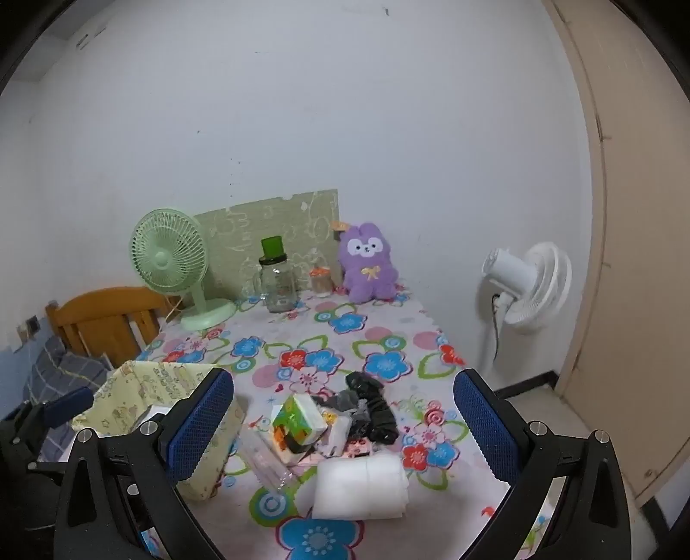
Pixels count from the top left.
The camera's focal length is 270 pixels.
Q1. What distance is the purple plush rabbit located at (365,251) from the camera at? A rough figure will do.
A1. About 66 cm.

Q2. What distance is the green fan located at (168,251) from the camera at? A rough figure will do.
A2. About 50 cm.

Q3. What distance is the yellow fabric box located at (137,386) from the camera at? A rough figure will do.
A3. About 31 cm.

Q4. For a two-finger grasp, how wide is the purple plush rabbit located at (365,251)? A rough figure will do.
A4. roughly 12 cm

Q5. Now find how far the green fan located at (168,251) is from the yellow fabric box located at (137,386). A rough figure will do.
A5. Looks like 31 cm.

